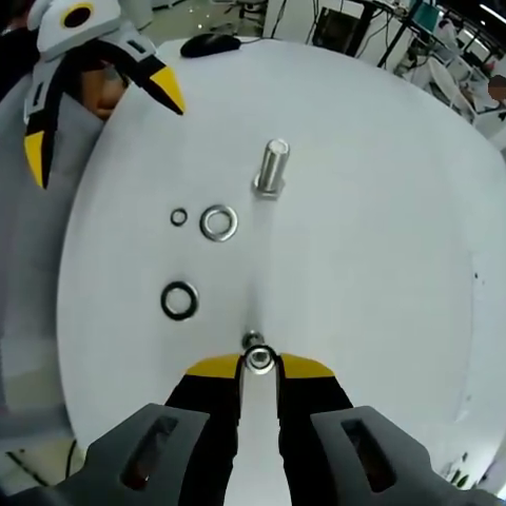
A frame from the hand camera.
**Question:** How far is the small washer located at [217, 210] from where the picture was taken? Round it. Tell me briefly.
**Answer:** The small washer located at [217, 210] is at a depth of 21 cm.

**Question:** Can you estimate how wide the small washer located at [217, 210] actually is? Round it. Tell me briefly.
**Answer:** In reality, the small washer located at [217, 210] is 4 cm wide.

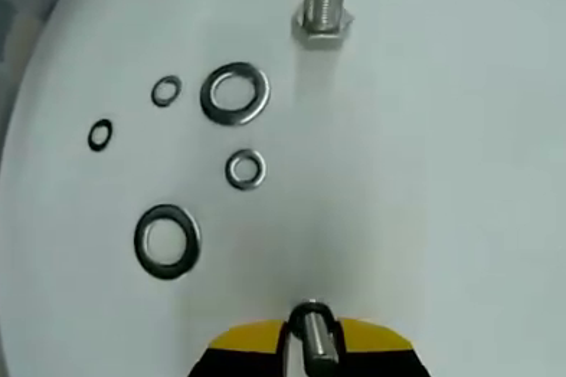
**Question:** How far is the small washer located at [244, 156] from where the picture was taken? Round it. Tell me briefly.
**Answer:** The small washer located at [244, 156] is at a depth of 14 cm.

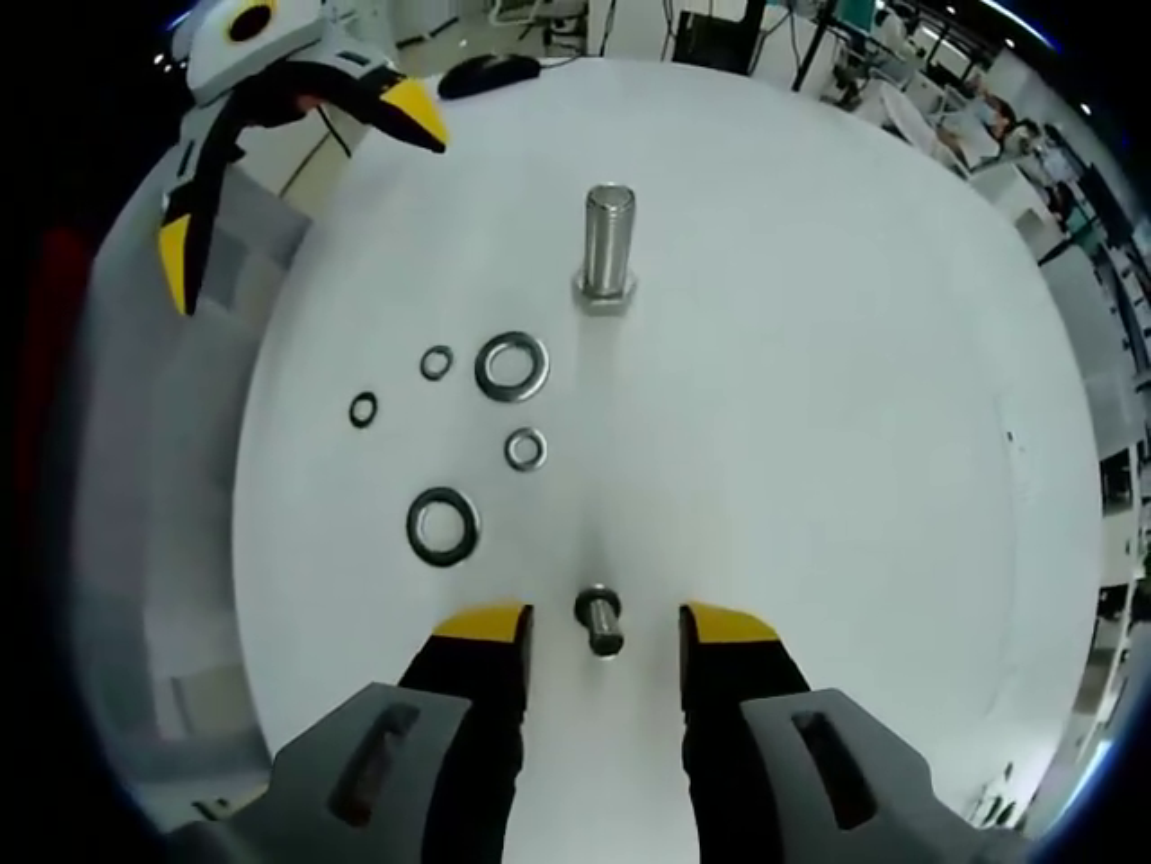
**Question:** How far is the small washer located at [522, 391] from where the picture was taken? Round it. Tell me briefly.
**Answer:** The small washer located at [522, 391] is at a depth of 17 cm.

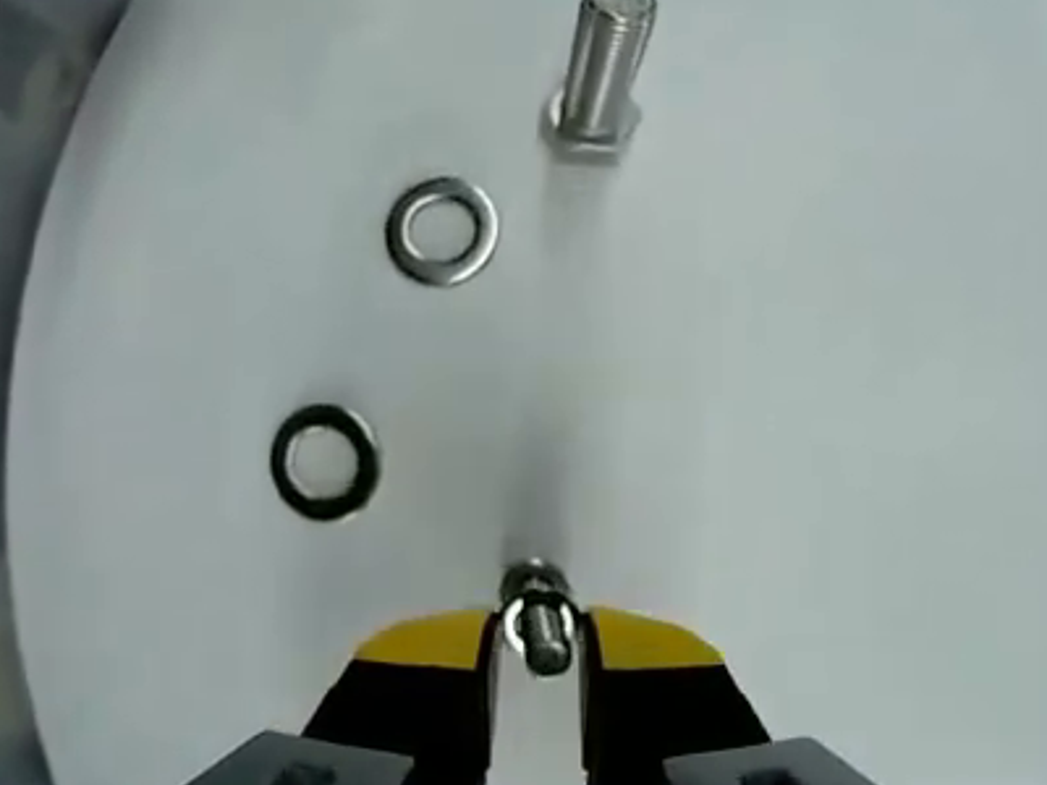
**Question:** How far is the small washer located at [446, 189] from where the picture was taken? Round it. Tell me briefly.
**Answer:** The small washer located at [446, 189] is at a depth of 17 cm.

